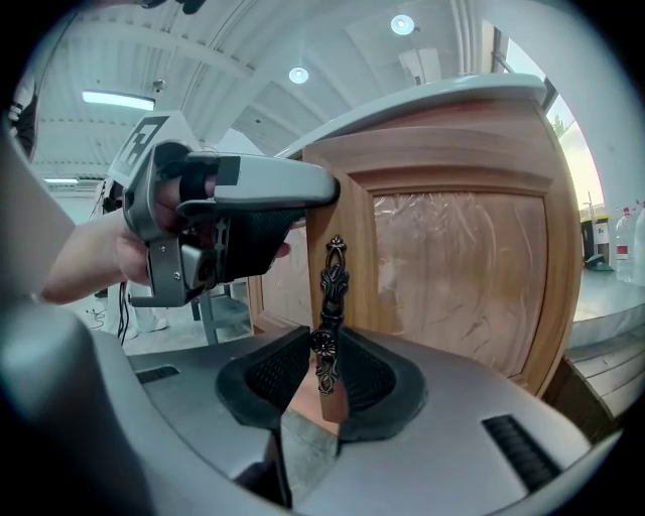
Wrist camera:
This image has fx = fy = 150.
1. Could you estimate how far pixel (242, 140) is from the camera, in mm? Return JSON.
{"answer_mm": 3393}
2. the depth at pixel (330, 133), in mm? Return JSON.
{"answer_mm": 197}
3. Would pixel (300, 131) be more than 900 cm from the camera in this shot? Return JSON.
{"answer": false}
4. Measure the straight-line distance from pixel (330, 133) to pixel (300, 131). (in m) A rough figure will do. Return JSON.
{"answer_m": 8.43}
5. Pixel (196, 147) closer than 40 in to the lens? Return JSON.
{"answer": false}
